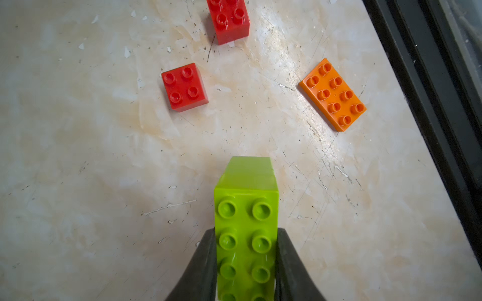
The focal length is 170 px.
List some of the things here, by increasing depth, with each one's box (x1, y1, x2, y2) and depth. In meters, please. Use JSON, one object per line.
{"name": "red toy brick", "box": [161, 63, 208, 112], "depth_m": 0.150}
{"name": "red toy brick", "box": [207, 0, 250, 45], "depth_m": 0.150}
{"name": "orange toy brick", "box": [299, 58, 366, 131], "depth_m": 0.158}

